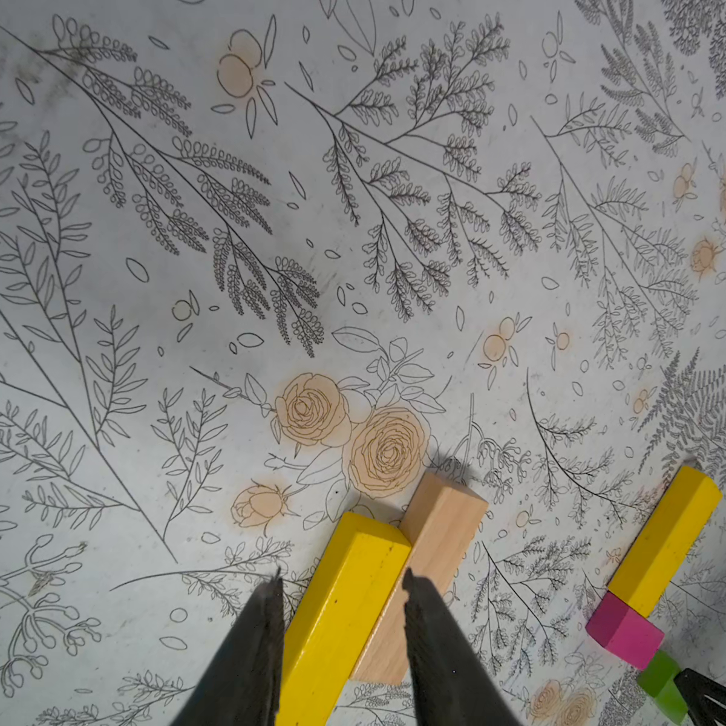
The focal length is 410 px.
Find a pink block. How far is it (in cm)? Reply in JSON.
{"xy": [619, 628], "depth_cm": 25.5}
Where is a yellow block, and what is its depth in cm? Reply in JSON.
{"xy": [360, 565], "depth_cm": 16.5}
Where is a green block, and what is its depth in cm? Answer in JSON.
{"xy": [655, 679], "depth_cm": 31.1}
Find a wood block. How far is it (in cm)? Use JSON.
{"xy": [446, 510], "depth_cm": 17.4}
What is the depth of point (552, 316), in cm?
19.4
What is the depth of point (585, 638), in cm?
27.1
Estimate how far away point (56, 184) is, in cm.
11.1
